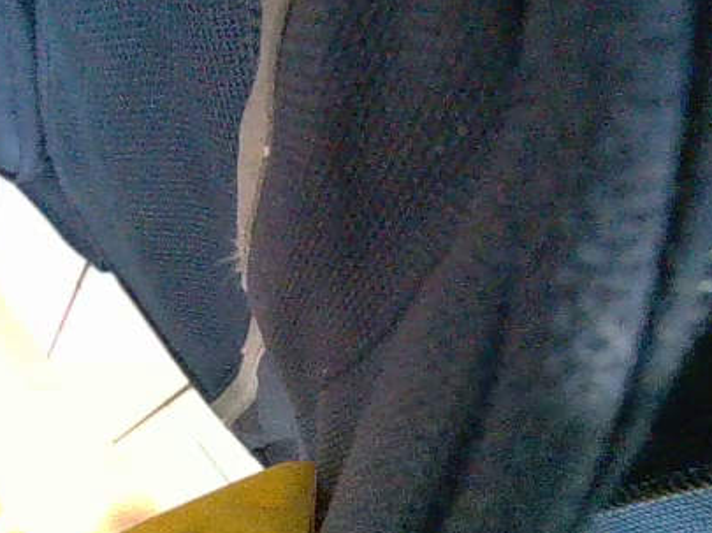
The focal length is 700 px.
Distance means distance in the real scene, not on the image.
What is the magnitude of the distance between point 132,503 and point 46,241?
13.58 inches

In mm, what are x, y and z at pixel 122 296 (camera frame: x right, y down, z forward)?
(-144, 18, 420)

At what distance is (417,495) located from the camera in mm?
65

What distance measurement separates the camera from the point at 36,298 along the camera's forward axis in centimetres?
55.5

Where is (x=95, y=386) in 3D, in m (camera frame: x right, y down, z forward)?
(-0.216, 0.099, 0.567)

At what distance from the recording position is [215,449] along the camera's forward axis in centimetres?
45.0

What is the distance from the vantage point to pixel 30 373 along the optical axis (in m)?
0.69

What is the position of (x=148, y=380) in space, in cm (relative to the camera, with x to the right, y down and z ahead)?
(-14.2, 7.8, 46.9)

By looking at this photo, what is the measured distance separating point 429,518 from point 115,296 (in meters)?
0.40

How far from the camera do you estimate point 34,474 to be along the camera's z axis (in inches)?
26.39

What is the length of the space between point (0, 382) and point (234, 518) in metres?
0.70

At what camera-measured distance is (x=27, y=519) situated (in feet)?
2.15

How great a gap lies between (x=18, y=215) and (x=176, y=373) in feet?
0.56

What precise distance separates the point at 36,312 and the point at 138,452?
0.15 m

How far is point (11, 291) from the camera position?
593 millimetres

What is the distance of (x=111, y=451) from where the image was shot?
659 millimetres

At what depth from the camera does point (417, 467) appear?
0.216 ft

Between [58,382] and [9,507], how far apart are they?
5.05 inches
